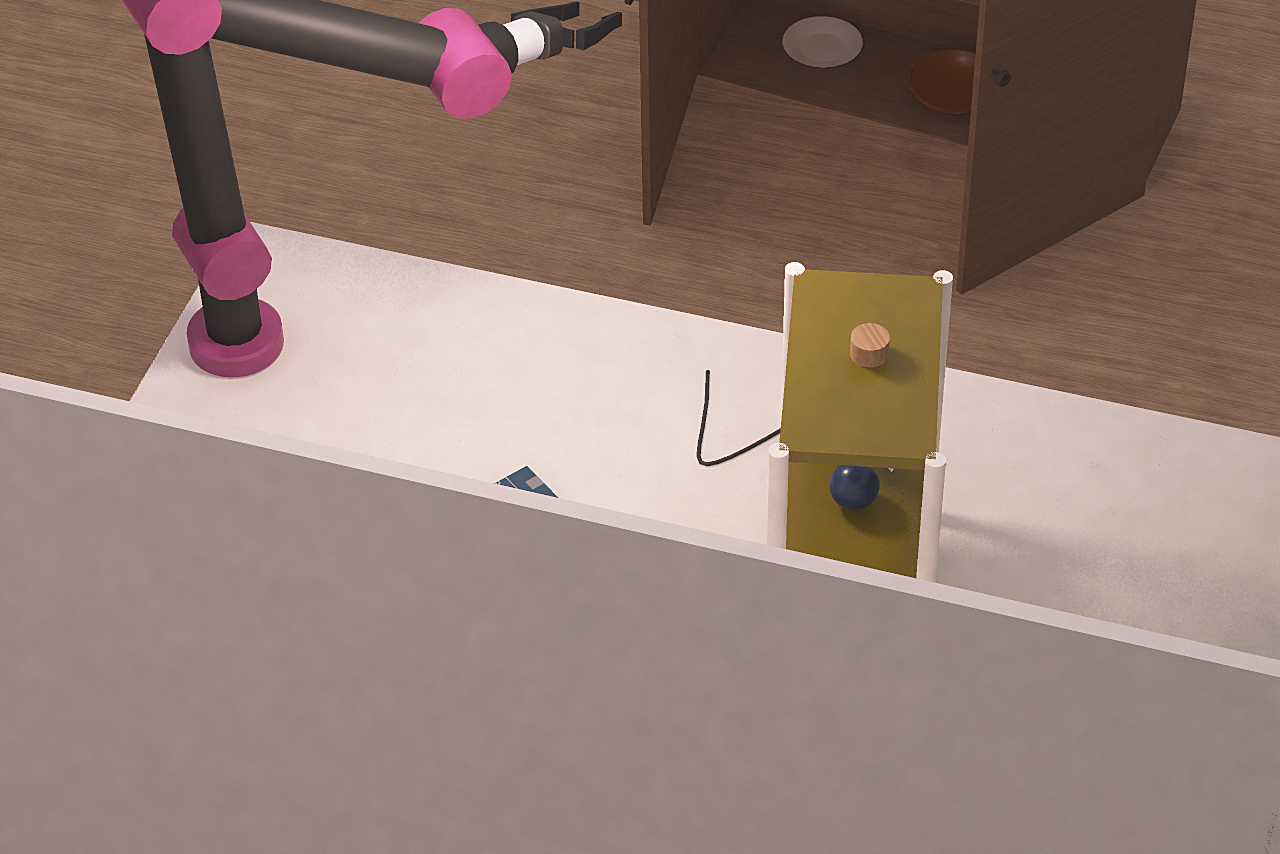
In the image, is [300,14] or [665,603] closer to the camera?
[665,603]

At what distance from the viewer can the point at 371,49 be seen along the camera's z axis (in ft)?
11.900

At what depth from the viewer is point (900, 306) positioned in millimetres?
3439

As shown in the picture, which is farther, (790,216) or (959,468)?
(790,216)

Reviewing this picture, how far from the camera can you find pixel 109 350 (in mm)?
5172

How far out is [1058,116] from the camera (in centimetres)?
508.8

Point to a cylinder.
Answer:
(869,345)

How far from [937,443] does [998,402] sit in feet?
0.848

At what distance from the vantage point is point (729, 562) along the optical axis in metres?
2.973

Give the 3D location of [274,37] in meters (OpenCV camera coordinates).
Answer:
(-0.423, -0.451, 3.584)

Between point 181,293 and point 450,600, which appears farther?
point 181,293

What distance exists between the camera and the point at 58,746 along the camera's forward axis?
11.718 ft

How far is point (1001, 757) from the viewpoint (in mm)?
3056

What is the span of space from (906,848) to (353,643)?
0.616 meters

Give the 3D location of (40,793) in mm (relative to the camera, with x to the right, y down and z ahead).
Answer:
(-708, 433, 3656)

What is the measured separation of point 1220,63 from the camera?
564.6cm

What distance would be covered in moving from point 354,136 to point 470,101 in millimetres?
1882

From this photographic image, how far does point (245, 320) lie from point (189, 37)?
18.75 inches
